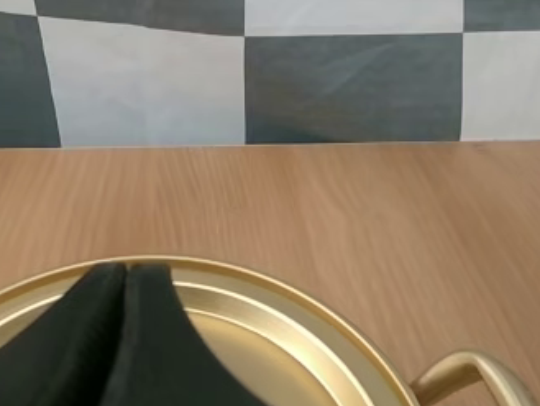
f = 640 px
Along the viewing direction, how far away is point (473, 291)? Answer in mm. It's roughly 354 mm from the lens.
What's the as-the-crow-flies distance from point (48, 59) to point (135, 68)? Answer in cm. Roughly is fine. approx 7 cm
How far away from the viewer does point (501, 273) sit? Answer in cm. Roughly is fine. It's roughly 37 cm from the lens.
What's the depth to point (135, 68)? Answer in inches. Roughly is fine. Looks like 18 in.
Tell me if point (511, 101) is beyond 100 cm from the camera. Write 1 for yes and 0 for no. 0
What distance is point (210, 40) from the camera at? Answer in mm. Around 440 mm.
